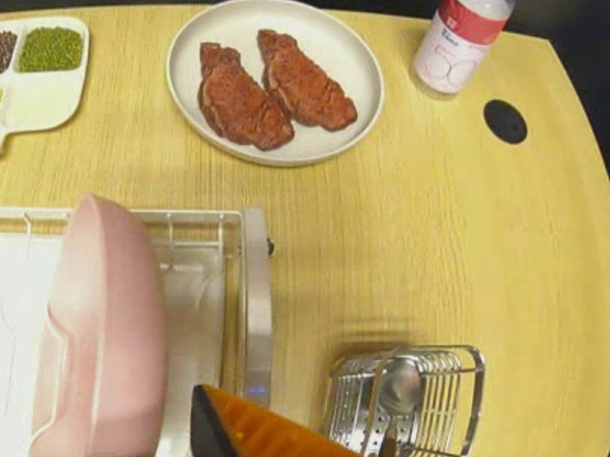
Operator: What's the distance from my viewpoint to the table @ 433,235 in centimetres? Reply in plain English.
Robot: The camera is 41.7 centimetres from the table @ 433,235.
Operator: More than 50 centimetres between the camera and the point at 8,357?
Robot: no
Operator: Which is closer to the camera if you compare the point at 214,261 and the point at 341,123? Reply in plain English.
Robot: Looks like the point at 214,261.
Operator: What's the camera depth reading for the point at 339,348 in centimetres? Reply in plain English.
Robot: That's 36.3 centimetres.
